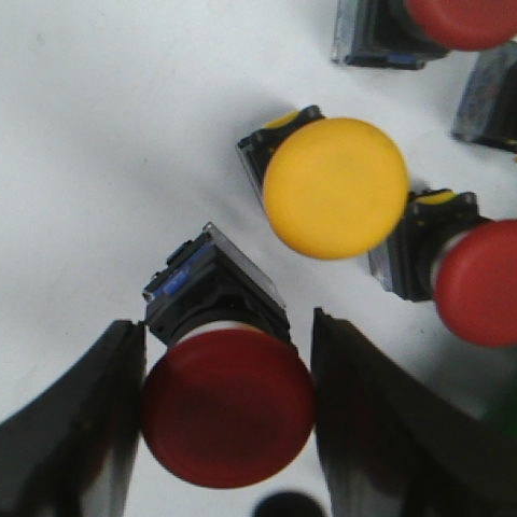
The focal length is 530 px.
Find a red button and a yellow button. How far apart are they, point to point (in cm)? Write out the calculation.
Red button: pixel (229, 395), depth ≈ 10.8 cm
Yellow button: pixel (335, 189), depth ≈ 13.7 cm
Gap across the image ≈ 5.2 cm
Depth gap = 13.7 - 10.8 = 2.9 cm
Straight-line distance = √(gap across the image² + depth gap²) = √(5.2² + 2.9²) = 6.0 cm
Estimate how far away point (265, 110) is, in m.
0.206
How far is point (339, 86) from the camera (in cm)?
20.6
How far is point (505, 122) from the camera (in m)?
0.181
